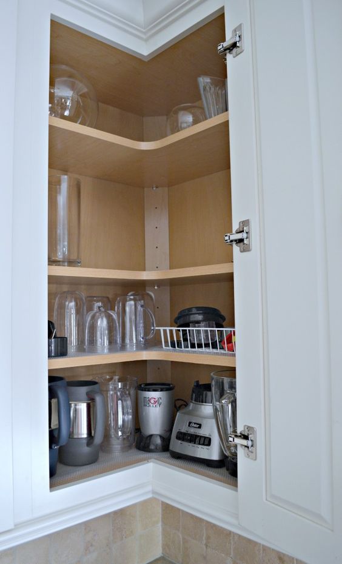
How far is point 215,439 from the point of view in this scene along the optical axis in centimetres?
122

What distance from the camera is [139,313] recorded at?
58.7 inches

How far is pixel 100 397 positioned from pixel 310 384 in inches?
24.8

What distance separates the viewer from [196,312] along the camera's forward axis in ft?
4.30

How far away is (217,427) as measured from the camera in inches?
46.4

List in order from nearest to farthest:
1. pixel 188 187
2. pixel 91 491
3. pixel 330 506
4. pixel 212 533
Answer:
pixel 330 506
pixel 91 491
pixel 212 533
pixel 188 187

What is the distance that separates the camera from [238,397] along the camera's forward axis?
0.99m

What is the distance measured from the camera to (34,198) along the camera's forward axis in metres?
1.06

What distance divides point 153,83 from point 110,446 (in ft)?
3.97

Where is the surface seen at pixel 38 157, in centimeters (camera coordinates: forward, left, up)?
(107, 32, 30)

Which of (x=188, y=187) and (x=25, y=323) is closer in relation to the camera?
(x=25, y=323)

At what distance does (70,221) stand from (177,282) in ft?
1.43

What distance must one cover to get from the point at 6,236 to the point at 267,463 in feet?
2.42

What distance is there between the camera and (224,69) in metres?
1.45

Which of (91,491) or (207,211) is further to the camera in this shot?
(207,211)

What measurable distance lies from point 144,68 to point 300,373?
1095 mm

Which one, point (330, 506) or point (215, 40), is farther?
point (215, 40)

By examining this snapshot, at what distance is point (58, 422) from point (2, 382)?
210mm

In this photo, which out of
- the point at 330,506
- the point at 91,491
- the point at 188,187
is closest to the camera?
the point at 330,506

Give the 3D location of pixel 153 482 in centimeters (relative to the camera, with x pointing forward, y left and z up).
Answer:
(127, 5, -57)

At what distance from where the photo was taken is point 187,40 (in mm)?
1283

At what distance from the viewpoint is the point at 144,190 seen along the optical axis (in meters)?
1.76

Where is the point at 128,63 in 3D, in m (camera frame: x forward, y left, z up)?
(1.40, 0.13, 0.69)
